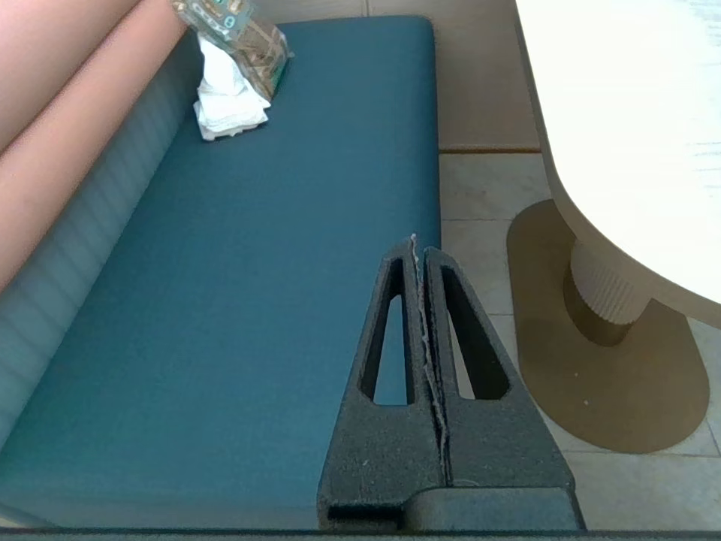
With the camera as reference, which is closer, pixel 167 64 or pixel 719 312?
pixel 719 312

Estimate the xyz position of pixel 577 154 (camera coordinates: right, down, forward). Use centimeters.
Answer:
(17.5, -9.3, 38.9)

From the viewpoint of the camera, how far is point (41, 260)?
2.265 ft

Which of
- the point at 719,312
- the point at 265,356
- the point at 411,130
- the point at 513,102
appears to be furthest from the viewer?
the point at 513,102

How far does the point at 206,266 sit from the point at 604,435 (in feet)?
2.798

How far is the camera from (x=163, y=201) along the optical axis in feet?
2.893

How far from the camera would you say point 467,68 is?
1.449 metres

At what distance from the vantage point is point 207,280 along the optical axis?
29.51 inches

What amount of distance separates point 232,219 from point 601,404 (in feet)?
2.777

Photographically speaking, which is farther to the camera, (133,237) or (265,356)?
(133,237)

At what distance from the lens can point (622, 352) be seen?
3.629 ft

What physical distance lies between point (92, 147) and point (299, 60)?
61.6cm

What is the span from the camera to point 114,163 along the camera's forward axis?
2.742 feet

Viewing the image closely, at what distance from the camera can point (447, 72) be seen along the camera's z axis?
1465 millimetres

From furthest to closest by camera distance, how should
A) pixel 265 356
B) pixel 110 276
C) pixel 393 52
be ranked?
pixel 393 52 → pixel 110 276 → pixel 265 356

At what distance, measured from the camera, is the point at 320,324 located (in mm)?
676

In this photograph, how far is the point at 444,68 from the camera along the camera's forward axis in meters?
1.454

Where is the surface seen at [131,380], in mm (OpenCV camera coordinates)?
(-304, 146, 655)

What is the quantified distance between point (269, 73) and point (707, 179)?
90.3 cm

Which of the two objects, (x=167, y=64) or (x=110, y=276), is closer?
(x=110, y=276)

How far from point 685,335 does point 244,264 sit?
101.3 centimetres

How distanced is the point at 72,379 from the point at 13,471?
0.404 feet

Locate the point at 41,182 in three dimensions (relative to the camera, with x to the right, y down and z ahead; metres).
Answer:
(-0.388, -0.107, 0.604)
